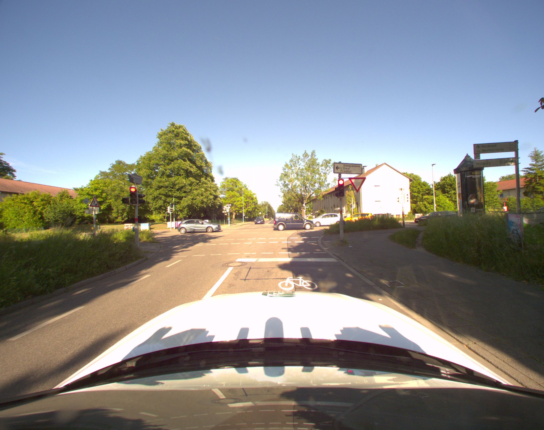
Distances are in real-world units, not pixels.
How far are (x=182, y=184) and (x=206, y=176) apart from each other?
655 cm

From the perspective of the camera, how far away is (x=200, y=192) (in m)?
29.0

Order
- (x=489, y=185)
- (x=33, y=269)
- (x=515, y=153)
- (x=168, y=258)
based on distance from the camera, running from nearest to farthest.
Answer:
1. (x=33, y=269)
2. (x=515, y=153)
3. (x=168, y=258)
4. (x=489, y=185)

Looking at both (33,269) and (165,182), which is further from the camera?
(165,182)

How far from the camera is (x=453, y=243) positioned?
6.00 m

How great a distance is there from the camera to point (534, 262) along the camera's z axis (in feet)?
13.6

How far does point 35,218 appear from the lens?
99.8 feet

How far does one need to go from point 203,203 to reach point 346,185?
2806 centimetres

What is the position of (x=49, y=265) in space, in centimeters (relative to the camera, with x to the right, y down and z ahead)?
(-540, 121, 486)

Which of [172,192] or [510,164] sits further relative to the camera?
[172,192]

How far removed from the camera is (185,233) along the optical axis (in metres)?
21.1

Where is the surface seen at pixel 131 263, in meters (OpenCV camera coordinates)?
(-5.00, 1.70, 7.08)

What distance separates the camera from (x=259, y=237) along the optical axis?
13994mm

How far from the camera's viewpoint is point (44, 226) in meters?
31.2

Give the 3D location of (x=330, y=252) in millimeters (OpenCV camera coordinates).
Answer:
(2195, 1528, 8143)

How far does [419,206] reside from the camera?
35357mm

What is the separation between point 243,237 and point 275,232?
3670 mm

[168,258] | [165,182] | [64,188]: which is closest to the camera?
[168,258]

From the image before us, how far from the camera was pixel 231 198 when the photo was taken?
57.0 meters

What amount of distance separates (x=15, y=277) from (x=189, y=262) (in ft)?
12.2

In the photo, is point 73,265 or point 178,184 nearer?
point 73,265

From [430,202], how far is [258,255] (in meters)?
37.5

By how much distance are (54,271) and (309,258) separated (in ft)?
21.7
